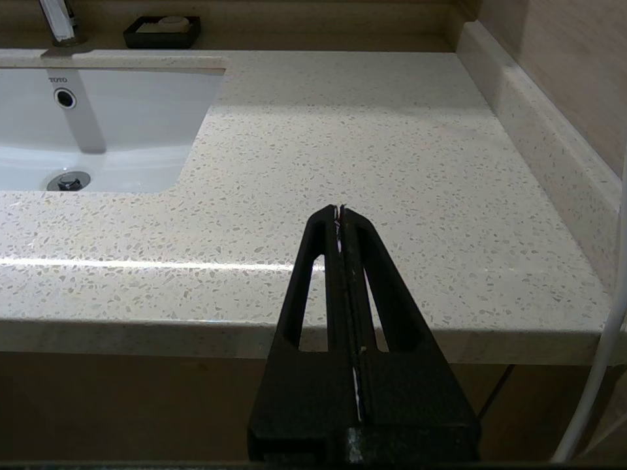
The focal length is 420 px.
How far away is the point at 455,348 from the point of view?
0.240 metres

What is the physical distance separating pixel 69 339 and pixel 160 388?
0.270 ft

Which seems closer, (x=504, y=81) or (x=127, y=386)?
(x=127, y=386)

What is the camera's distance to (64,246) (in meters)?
0.282

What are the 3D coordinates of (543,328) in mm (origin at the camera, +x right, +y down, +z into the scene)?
(126, 51, 231)

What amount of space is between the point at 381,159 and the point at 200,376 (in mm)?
220

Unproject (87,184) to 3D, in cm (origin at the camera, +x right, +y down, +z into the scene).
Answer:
(-31.0, -7.0, 57.2)

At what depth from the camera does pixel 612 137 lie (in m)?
0.269

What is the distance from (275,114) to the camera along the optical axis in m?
0.420

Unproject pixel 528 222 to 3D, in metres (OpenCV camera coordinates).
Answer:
(0.148, -0.008, 0.292)

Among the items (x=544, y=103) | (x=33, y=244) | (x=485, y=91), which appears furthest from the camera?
(x=485, y=91)

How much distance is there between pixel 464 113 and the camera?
1.347 ft

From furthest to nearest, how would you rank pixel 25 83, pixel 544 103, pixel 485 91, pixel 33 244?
pixel 25 83, pixel 485 91, pixel 544 103, pixel 33 244

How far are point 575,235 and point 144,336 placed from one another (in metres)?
0.279

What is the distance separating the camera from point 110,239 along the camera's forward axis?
286 millimetres

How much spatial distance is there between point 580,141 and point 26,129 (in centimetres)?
68.1

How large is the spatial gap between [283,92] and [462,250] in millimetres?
281

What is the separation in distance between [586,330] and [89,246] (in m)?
0.308

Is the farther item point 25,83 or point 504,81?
point 25,83

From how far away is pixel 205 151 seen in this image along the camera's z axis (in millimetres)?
373

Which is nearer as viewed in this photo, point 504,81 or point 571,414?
point 571,414

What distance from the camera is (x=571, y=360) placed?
242mm

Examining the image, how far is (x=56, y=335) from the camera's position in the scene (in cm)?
24.7
